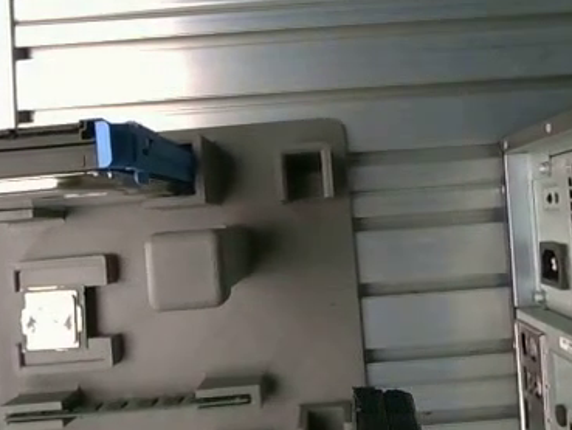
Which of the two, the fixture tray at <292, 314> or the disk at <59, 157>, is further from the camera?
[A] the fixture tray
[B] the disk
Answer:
A
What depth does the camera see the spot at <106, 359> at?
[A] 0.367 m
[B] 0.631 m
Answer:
A
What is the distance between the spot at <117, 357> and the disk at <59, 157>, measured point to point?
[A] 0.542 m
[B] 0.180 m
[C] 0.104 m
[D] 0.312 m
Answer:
B
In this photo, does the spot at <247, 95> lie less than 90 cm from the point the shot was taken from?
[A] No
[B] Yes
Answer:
B
